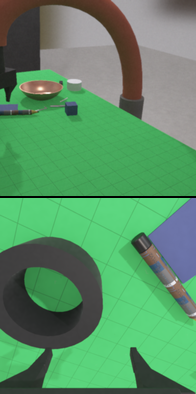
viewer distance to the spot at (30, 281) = 0.19 m
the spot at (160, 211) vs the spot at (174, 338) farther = the spot at (174, 338)
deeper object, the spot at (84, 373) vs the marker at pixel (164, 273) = the spot at (84, 373)
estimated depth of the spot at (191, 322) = 0.22 m
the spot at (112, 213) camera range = 0.16 m
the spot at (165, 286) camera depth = 0.18 m
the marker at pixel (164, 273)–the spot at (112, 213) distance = 0.08 m
